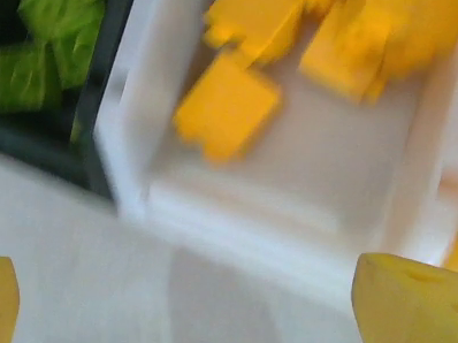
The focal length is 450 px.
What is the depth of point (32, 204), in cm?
26.7
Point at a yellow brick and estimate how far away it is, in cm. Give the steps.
Pixel: (234, 100)
Opposite edges: (200, 143), (256, 71)
Size in the image = sqrt((256 - 200)^2 + (143 - 71)^2) = 91 px
True size: about 4.0 cm
Distance = focal length * true size / size in the image = 450 * 4.0 / 91 = 19.8 cm
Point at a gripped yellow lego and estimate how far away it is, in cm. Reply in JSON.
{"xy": [254, 15], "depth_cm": 19.4}
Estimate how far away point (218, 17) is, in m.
0.199
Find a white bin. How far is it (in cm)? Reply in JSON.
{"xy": [341, 181], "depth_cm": 20.7}
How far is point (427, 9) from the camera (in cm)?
14.8
